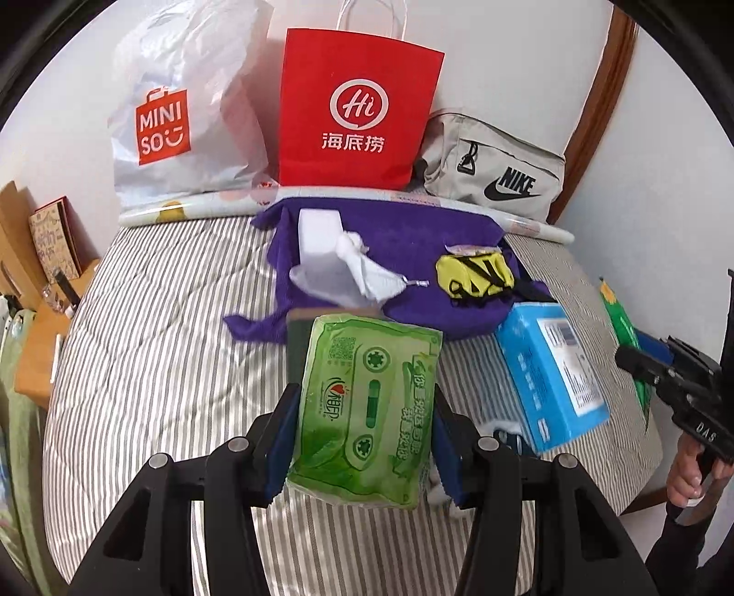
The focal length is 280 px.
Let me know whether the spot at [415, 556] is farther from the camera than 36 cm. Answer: no
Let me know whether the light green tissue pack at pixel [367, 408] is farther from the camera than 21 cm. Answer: no
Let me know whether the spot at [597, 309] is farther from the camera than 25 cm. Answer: yes
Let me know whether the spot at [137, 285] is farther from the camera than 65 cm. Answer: no
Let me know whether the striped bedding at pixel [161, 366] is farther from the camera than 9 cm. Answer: yes
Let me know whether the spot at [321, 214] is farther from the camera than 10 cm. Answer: yes
